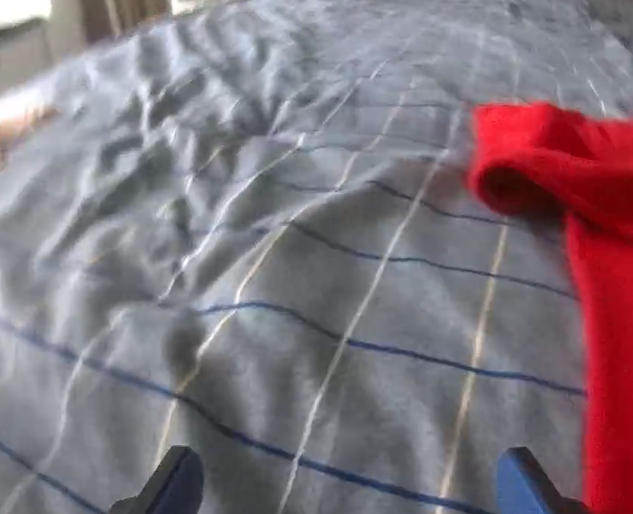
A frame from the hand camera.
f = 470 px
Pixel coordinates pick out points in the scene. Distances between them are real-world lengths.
1. I'm wondering how far pixel x=175, y=26 is from pixel x=50, y=393. No need to be exact. Use a full sentence.
In the real scene, pixel x=50, y=393 and pixel x=175, y=26 are separated by 29 inches, point to point.
2. What is the direct line distance between pixel x=90, y=431 and pixel x=350, y=250? No need to be exact. Tell me briefly.
The estimated distance from pixel x=350, y=250 to pixel x=90, y=431 is 5 inches.
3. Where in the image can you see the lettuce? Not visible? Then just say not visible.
not visible
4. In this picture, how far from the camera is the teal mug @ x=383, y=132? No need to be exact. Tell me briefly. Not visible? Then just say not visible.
not visible
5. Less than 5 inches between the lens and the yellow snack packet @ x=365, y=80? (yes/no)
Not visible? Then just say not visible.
not visible
6. Let me know the depth of the bare bedspread @ x=201, y=284. No need to be exact. Use a full sentence. Not visible? Then just say not visible.
In this image, the depth of the bare bedspread @ x=201, y=284 is roughly 8 inches.
